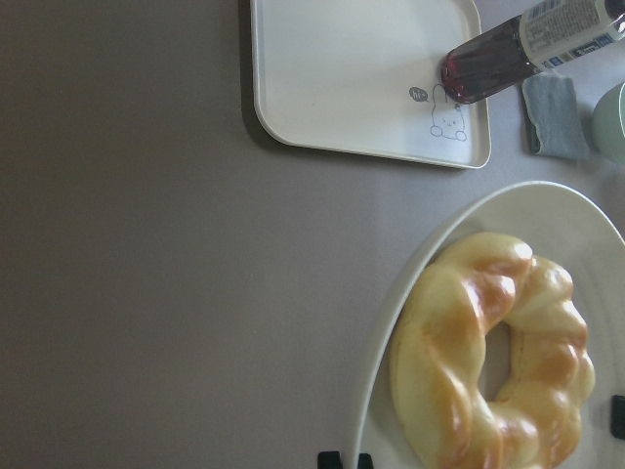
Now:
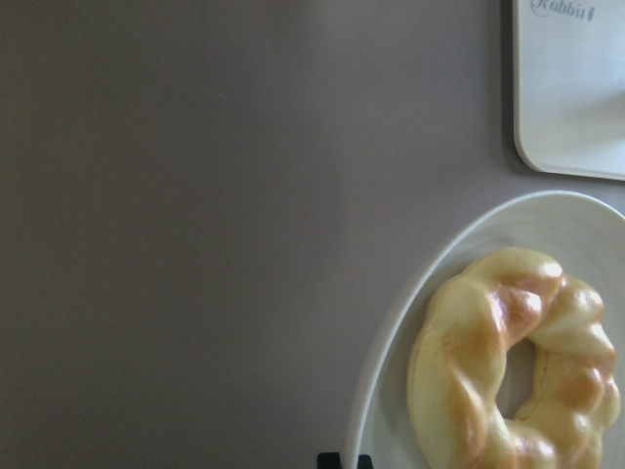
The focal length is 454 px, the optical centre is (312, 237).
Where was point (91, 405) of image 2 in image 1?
out of view
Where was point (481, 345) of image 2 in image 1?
moved
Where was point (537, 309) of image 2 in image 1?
moved
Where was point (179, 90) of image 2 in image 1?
out of view
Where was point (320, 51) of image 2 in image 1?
out of view
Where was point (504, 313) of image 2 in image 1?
moved
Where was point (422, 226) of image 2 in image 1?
[144, 204]
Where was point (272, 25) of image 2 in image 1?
out of view
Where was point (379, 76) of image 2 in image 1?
[74, 23]
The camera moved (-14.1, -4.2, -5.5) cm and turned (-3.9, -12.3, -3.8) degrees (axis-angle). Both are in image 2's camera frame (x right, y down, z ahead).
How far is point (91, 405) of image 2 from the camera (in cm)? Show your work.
In image 1: out of view, so can't triangulate
Depth ≈ 29.8 cm
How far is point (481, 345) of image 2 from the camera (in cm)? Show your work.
In image 1: it moved, so can't triangulate
Depth ≈ 16.4 cm
